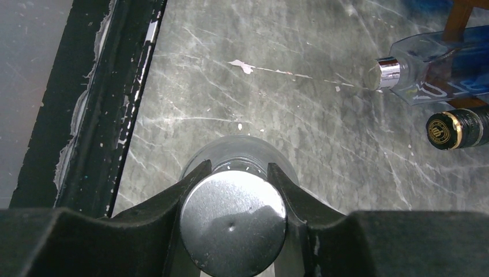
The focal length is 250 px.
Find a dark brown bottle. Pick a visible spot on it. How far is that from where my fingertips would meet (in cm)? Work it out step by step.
Where the fingertips would meet: pixel (239, 168), depth ~ 14.9 cm
Dark brown bottle: pixel (457, 127), depth ~ 17.1 cm
Ahead = object depth - fingertip depth = 17.1 - 14.9 = 2.2 cm
Right of the fingertips ~ 15.0 cm
Down from the fingertips ~ -2.6 cm
Total distance = sqrt(ahead**2 + right**2 + down**2) = sqrt(2.2**2 + 15.0**2 + (-2.6)**2) = 15.4 cm
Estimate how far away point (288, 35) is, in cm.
34.9
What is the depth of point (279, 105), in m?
0.33
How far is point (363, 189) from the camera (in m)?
0.32
